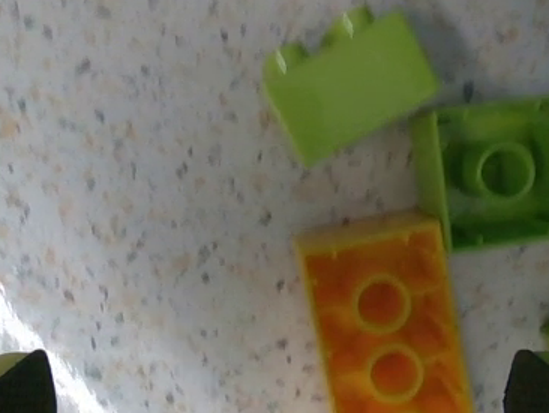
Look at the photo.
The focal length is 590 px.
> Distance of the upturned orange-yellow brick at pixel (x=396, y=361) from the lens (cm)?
The depth is 13.4 cm.
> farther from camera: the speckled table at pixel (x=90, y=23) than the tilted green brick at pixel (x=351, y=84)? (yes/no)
Yes
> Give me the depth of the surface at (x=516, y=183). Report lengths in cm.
I'd estimate 13.0 cm.
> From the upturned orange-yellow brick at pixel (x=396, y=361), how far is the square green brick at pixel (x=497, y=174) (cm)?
I get 4.7 cm.
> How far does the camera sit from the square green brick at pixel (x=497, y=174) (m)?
That's 0.133 m.
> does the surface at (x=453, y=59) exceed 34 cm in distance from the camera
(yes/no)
No
